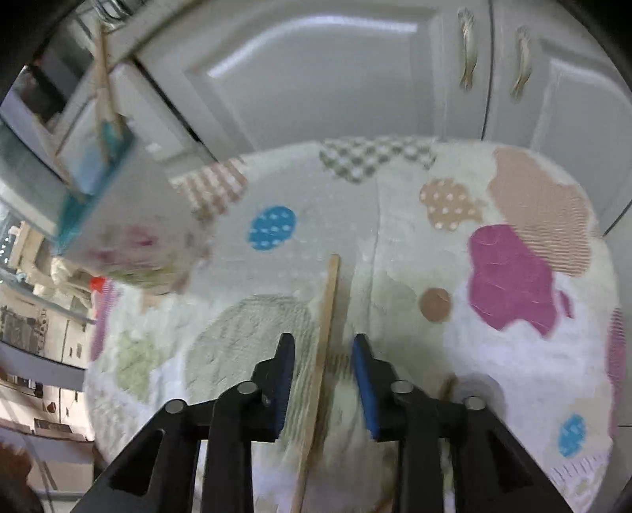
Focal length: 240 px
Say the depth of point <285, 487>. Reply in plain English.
Around 11.0 cm.
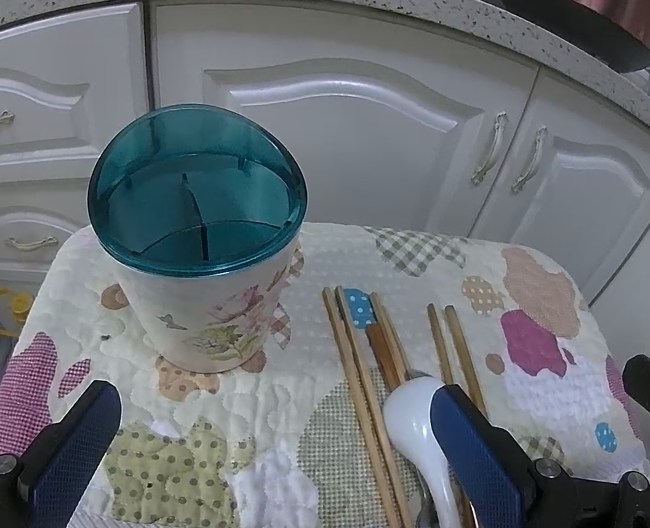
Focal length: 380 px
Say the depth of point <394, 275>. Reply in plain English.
Around 34.6 cm.
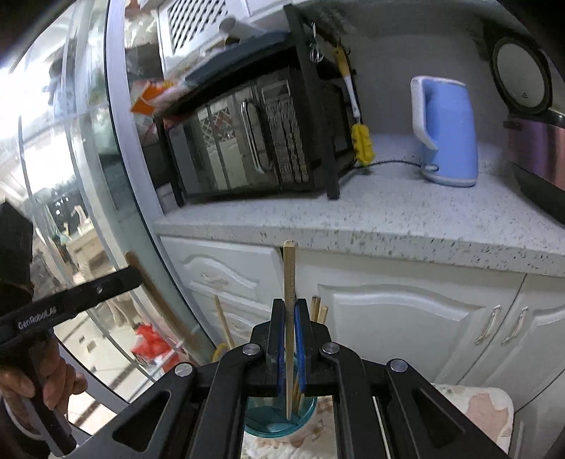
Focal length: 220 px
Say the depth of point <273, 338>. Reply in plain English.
Around 8.7 cm.
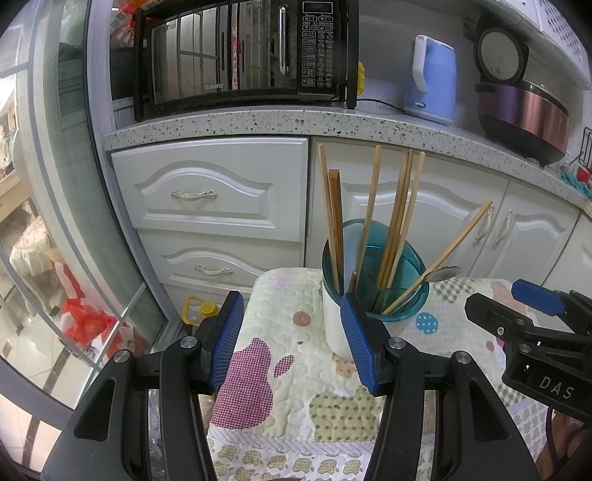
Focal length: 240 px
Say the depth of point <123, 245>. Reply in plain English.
Around 54.0 cm.
